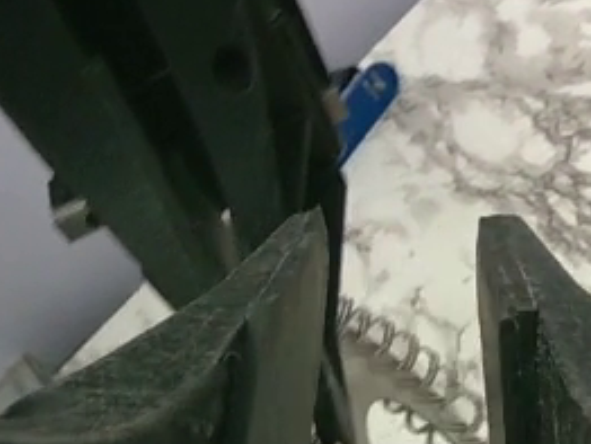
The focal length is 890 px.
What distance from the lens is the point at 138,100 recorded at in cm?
18.4

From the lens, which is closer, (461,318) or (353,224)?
(461,318)

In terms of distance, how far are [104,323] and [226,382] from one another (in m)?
0.764

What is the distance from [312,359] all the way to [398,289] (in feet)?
1.592

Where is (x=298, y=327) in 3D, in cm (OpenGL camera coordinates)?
(0.1, -1.3, -11.8)

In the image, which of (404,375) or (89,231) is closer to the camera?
(89,231)

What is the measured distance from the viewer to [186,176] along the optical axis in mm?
186

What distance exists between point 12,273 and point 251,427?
0.718 metres

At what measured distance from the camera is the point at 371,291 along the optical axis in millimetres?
624

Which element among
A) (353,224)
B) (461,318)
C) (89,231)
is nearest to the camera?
(89,231)

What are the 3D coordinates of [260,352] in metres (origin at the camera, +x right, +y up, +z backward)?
(-0.003, -0.013, -0.095)

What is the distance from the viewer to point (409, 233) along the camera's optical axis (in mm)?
639

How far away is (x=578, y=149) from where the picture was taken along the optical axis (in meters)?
0.594

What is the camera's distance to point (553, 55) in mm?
671

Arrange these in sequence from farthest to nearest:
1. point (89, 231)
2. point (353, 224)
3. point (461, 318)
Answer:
1. point (353, 224)
2. point (461, 318)
3. point (89, 231)

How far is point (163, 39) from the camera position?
174 mm

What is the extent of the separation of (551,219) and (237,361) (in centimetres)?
51.0

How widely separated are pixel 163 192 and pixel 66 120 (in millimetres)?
23

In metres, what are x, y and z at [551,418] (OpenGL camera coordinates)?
(0.020, -0.016, -0.071)

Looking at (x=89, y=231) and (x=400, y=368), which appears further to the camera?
(x=400, y=368)

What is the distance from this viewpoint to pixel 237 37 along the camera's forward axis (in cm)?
17.6

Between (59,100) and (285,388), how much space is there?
91 millimetres

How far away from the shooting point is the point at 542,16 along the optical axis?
707 mm
